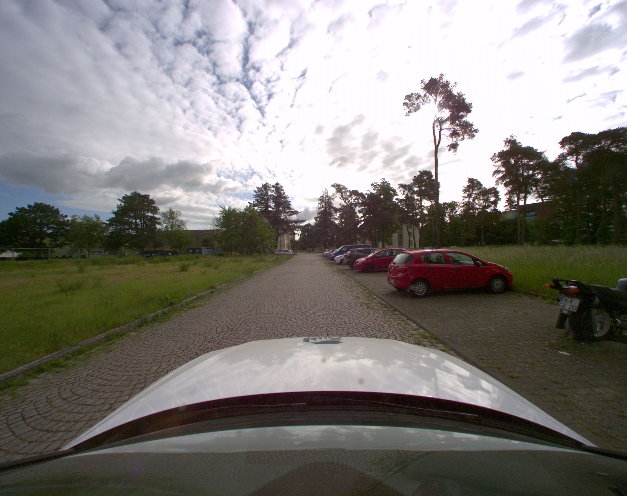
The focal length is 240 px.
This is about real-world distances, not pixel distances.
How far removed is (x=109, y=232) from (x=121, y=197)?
49.1 ft

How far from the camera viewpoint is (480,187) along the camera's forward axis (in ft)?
222

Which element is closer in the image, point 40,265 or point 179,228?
point 40,265

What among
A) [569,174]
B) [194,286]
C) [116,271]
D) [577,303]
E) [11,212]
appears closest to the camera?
[577,303]

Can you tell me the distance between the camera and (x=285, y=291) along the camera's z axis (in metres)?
8.61

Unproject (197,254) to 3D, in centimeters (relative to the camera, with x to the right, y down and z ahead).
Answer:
(-1721, 96, 3596)

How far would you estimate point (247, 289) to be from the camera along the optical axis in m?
9.45

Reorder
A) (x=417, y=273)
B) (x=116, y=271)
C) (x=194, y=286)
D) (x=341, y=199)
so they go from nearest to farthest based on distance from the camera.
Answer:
(x=417, y=273) → (x=194, y=286) → (x=116, y=271) → (x=341, y=199)

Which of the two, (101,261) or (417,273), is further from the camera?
(101,261)

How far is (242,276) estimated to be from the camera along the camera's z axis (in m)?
13.9

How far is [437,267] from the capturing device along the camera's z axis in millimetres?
7376

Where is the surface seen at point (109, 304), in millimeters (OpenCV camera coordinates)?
(-5849, 1608, 7024)

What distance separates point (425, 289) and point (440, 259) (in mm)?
1225

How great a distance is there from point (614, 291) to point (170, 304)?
9.35 m

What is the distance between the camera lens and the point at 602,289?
3513 mm

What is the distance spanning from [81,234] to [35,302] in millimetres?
85646

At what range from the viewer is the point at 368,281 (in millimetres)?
11307

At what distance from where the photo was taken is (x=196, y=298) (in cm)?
813

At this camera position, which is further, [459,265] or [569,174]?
[569,174]

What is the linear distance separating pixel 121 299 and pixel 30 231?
3626 inches

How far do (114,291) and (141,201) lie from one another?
7891 centimetres

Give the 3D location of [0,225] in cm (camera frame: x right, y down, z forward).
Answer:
(-8613, -609, 6807)

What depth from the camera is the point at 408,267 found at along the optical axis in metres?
7.47
